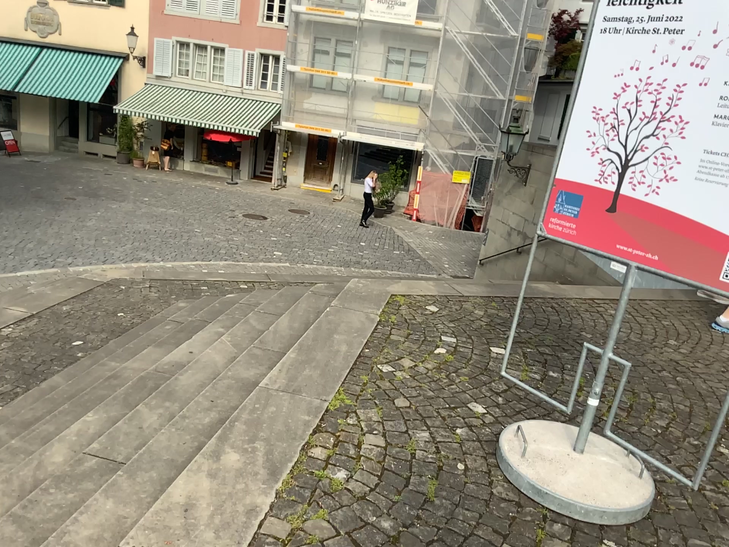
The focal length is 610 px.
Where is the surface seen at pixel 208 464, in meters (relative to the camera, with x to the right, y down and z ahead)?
(-0.55, 0.70, 2.22)

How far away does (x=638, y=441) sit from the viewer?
10.00 feet

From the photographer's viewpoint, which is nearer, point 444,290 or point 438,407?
point 438,407

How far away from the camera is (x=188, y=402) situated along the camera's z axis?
10.4 feet

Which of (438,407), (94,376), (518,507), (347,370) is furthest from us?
(94,376)

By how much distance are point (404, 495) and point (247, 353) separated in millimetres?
1706

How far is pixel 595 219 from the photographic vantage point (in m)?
2.44

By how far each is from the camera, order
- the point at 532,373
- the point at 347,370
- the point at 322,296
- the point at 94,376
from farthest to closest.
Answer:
1. the point at 322,296
2. the point at 94,376
3. the point at 532,373
4. the point at 347,370

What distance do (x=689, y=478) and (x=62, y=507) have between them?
2.69 meters

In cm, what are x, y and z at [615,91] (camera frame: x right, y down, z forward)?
(101, -72, 238)

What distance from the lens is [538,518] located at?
2.32m

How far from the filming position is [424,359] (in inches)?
138

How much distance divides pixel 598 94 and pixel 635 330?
280 cm

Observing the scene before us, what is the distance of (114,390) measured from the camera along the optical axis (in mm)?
3734

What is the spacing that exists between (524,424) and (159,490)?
1567 mm

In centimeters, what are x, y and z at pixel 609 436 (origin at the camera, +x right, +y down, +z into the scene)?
(115, 74, 278)

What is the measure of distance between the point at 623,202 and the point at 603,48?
63 centimetres

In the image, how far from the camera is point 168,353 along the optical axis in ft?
14.2

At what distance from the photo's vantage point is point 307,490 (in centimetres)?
219

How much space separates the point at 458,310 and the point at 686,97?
99.1 inches

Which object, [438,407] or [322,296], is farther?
[322,296]

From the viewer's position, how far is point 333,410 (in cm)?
277

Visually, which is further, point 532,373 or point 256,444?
point 532,373
